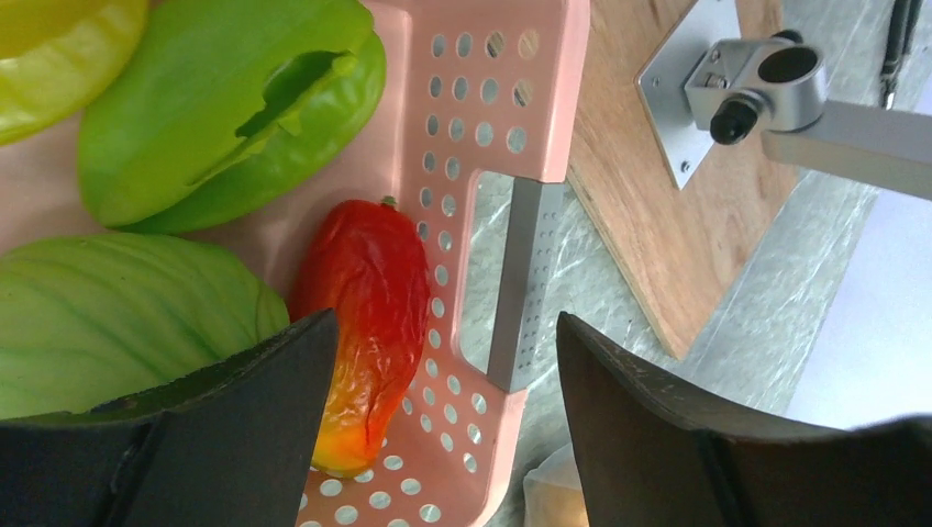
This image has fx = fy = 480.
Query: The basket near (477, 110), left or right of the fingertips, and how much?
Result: right 0.010 m
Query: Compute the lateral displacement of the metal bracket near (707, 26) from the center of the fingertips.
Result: right 0.154 m
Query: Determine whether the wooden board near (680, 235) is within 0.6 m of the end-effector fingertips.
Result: yes
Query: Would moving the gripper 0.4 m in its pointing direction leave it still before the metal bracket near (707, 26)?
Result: no
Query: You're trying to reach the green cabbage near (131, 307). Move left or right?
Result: left
